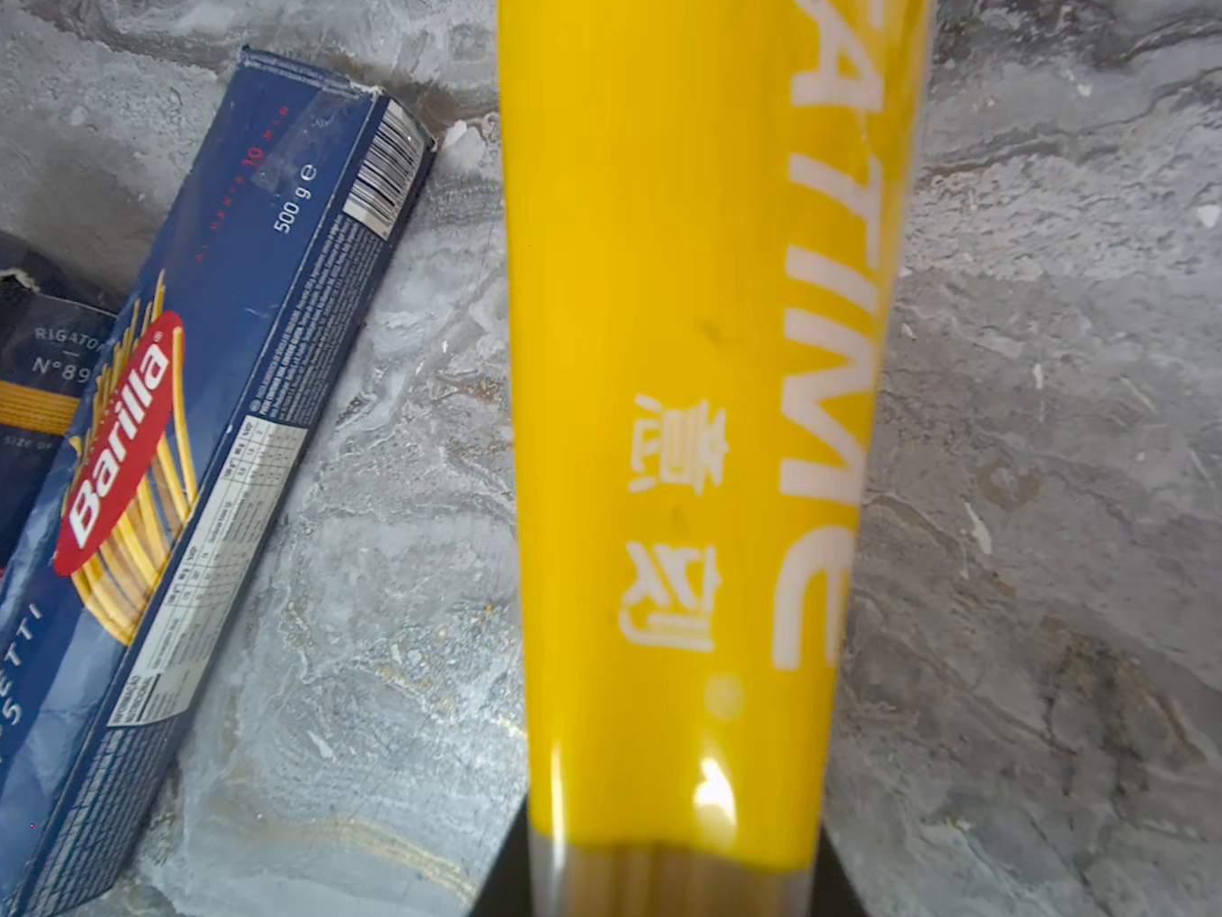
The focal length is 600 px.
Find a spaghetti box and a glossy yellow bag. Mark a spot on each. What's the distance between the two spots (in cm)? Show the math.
Spaghetti box: at (36, 777), depth ~ 17.9 cm
Glossy yellow bag: at (717, 15), depth ~ 6.6 cm
Gap across the image ~ 23.9 cm
Depth gap = 17.9 - 6.6 = 11.3 cm
Distance = sqrt(gap across the image**2 + depth gap**2) = sqrt(23.9**2 + 11.3**2) = 26.4 cm
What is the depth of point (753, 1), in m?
0.067
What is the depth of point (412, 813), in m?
0.184
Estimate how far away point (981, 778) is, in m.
0.149
